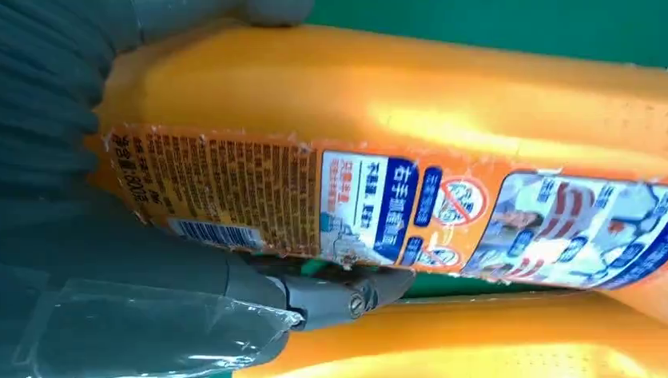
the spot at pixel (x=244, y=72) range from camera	0.085 meters.
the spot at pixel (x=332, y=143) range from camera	0.085 meters.
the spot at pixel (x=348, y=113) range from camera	0.082 meters.
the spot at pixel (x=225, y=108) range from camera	0.086 meters.
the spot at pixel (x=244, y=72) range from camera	0.085 meters.
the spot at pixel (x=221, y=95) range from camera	0.085 meters.
